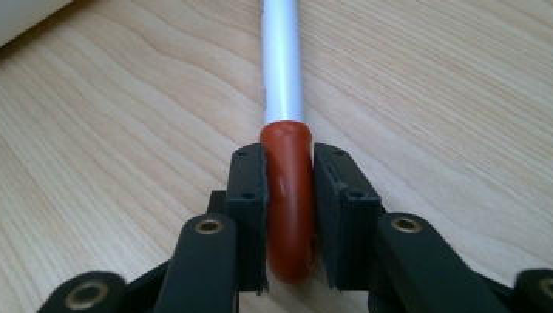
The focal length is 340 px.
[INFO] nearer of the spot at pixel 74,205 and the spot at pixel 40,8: the spot at pixel 74,205
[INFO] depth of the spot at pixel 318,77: 0.135 m
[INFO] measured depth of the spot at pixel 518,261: 0.105 m
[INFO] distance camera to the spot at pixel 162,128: 0.127 m
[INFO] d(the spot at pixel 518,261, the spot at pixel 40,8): 0.200 m
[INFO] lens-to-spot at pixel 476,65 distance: 0.136 m
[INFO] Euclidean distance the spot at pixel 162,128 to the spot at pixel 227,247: 0.079 m
